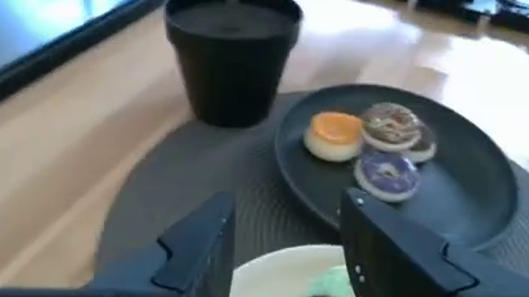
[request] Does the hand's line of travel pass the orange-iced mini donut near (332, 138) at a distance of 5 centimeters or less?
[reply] no
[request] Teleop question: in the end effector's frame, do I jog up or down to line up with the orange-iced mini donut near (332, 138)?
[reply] down
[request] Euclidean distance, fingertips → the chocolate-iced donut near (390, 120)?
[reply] ~25.8 centimeters
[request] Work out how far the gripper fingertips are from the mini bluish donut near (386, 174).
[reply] ~23.7 centimeters
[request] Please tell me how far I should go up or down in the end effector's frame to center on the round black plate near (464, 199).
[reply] 10.6 centimeters down
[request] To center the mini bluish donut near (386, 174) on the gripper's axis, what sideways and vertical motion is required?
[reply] 9.5 centimeters to the right, 8.3 centimeters down
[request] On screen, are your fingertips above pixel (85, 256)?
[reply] yes
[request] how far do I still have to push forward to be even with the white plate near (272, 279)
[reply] ~11.2 centimeters
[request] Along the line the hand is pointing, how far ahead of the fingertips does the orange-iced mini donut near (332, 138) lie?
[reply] ~23.1 centimeters
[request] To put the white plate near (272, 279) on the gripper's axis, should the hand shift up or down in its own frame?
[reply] down
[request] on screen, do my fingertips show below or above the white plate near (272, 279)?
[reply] above
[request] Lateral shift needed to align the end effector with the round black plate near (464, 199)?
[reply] 16.0 centimeters to the right
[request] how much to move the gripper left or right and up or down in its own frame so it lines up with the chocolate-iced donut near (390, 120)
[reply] 10.3 centimeters to the right, 4.8 centimeters down
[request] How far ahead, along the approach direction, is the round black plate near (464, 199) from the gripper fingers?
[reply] ~20.2 centimeters
